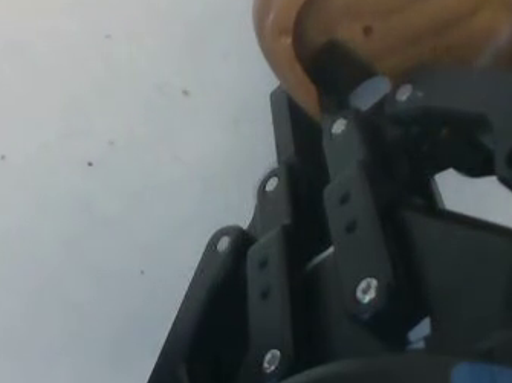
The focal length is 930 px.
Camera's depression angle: 48 deg
